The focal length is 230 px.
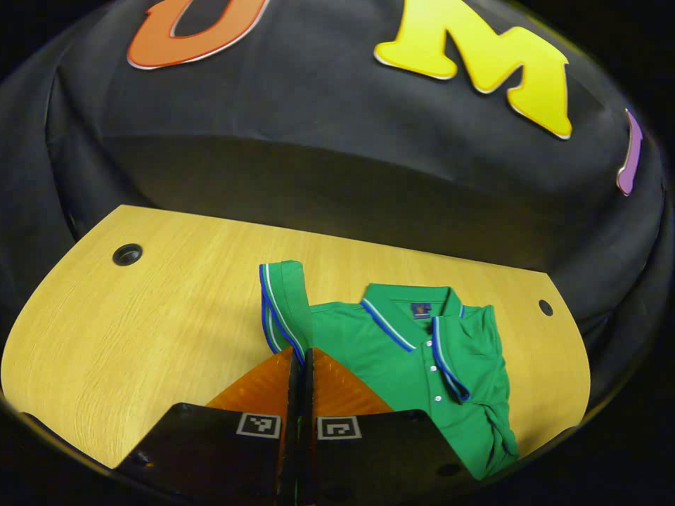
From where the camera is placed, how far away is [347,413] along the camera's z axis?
74 mm

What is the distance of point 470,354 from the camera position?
0.241 metres

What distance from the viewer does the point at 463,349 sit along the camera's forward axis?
24.9 cm

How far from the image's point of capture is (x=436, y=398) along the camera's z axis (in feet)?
0.650

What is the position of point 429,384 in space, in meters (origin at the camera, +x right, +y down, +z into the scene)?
(0.120, 0.178, 0.213)

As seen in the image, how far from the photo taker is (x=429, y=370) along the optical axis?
229 mm

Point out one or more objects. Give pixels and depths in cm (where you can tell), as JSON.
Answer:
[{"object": "wooden table", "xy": [137, 331]}, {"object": "collar", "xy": [411, 316]}, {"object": "green polo shirt", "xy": [418, 358], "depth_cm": 24.2}]

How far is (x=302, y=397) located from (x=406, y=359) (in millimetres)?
191

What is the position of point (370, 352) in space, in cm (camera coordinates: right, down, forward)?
(4.2, 13.2, 24.1)

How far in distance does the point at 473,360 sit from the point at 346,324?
0.191 metres

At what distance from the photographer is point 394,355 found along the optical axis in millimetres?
243

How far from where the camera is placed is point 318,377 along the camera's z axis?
10.7 cm

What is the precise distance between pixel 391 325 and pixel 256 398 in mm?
219

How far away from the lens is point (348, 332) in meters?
0.252
